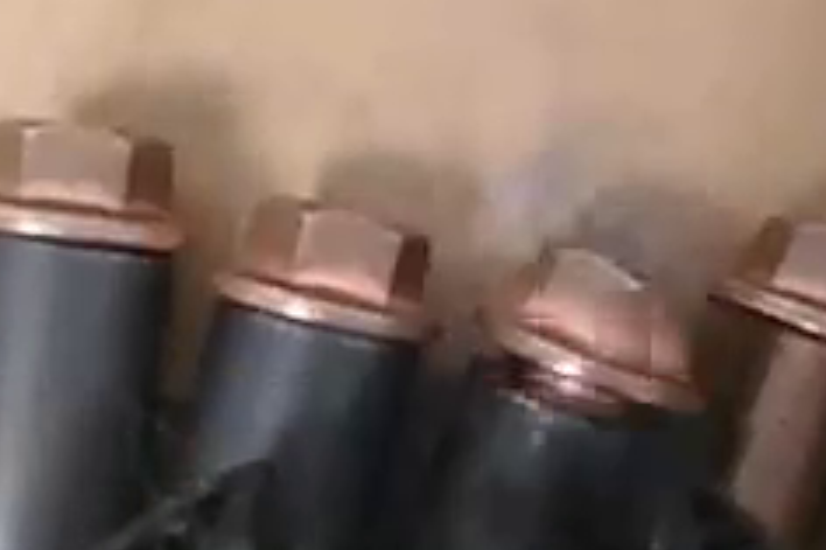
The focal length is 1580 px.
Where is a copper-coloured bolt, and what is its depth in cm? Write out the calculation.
Location: (82, 183)
Opposite edges: (61, 241), (77, 123)
Apparent span = √((77 - 61)² + (241 - 123)²) = 119 px
True span ≈ 1.1 cm
Distance from the camera = focal length × true span / apparent span = 1580 × 1.1 / 119 = 14.6 cm
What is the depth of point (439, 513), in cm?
13.7
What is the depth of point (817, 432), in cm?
14.6
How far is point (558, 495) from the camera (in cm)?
13.4
